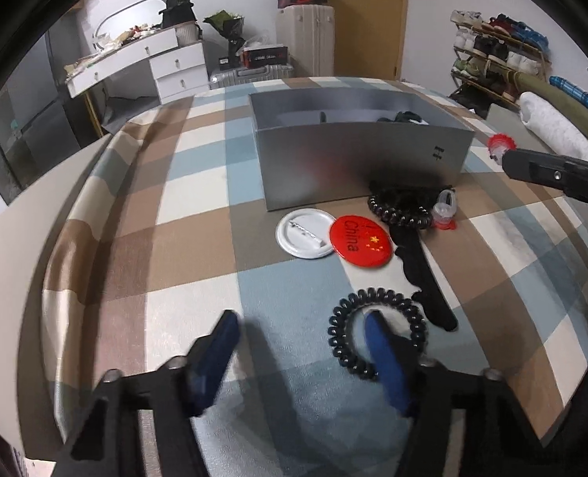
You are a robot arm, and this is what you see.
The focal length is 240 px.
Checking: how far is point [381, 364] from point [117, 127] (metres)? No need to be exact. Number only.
1.88
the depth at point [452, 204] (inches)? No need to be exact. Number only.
6
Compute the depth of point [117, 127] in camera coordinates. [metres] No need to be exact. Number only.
1.21
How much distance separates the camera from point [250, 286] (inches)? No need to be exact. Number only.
5
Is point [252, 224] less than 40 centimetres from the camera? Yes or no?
Yes.
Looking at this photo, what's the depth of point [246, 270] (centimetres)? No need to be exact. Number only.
14
